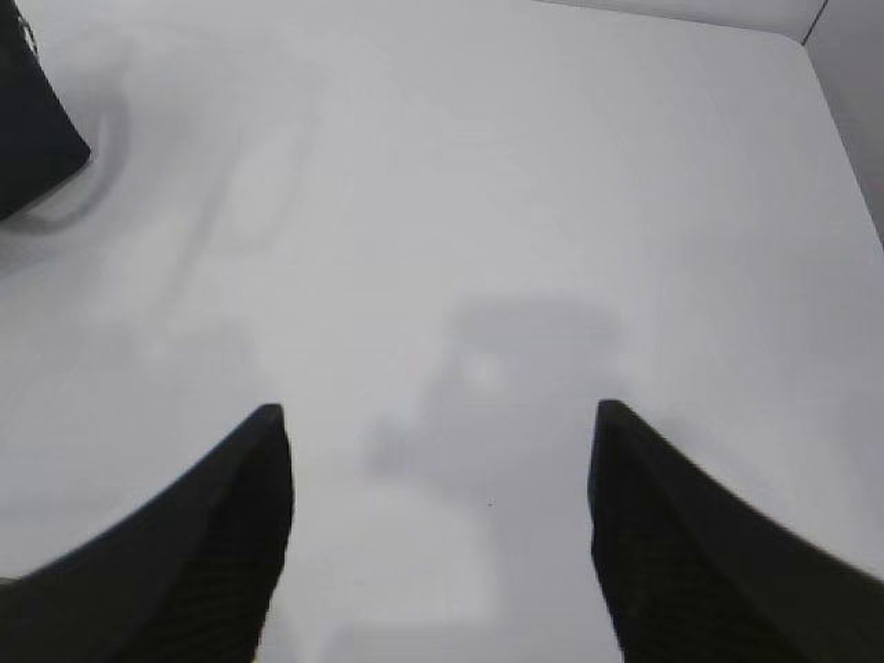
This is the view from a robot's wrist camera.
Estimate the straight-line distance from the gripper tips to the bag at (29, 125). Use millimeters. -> ~414 millimeters
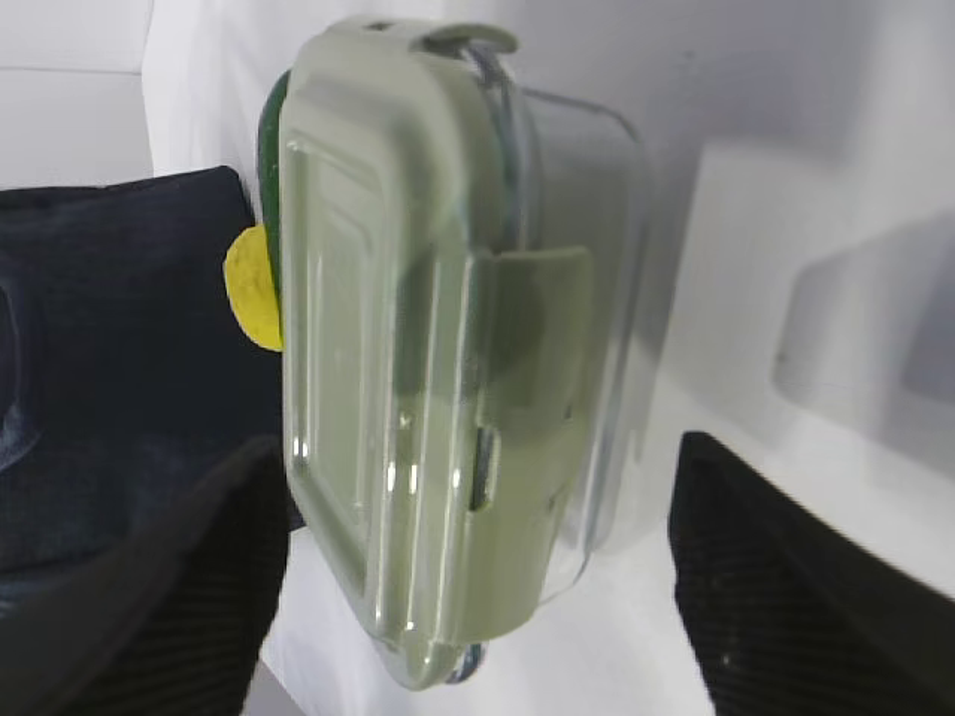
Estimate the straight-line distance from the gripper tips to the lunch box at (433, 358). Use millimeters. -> ~24 millimeters
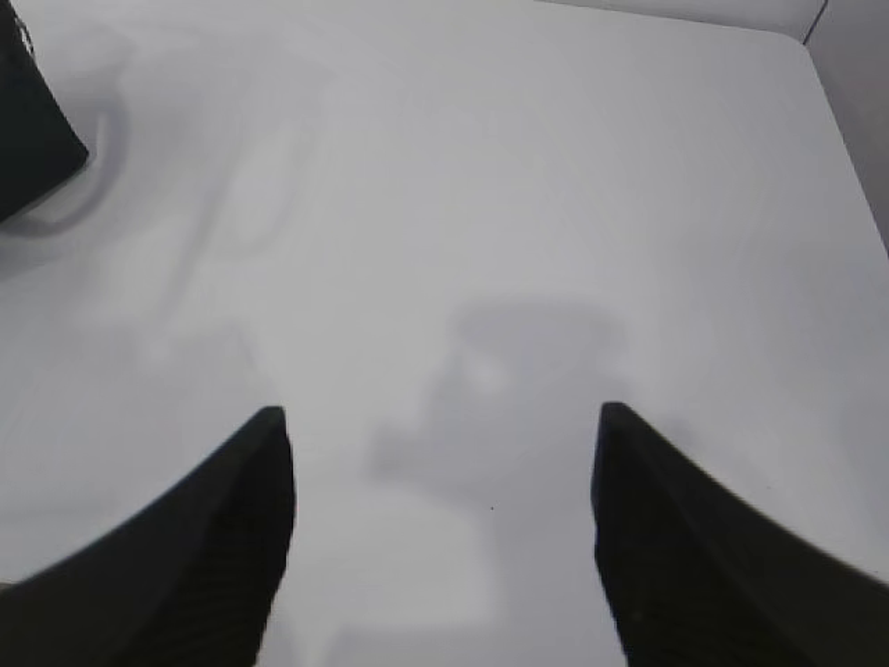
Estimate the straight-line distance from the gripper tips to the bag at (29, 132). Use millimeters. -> ~417 millimeters
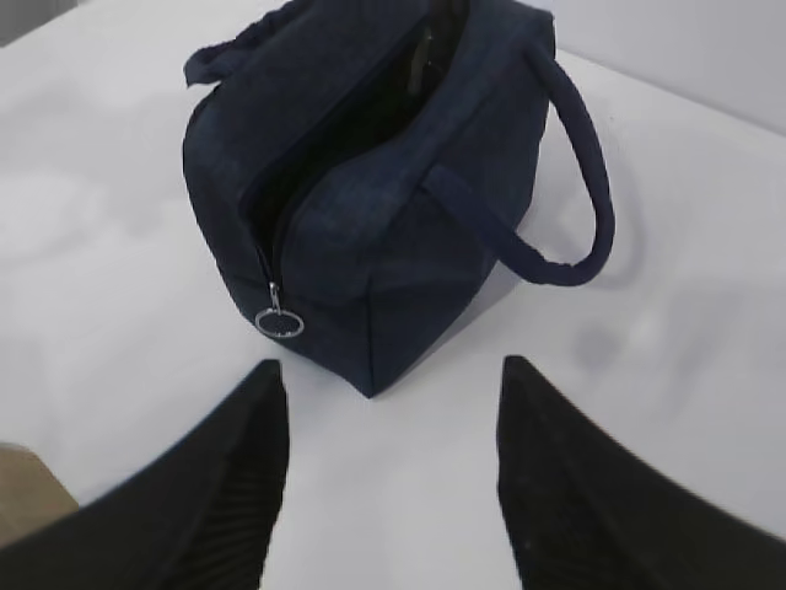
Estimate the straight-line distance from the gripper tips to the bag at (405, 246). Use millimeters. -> ~184 millimeters
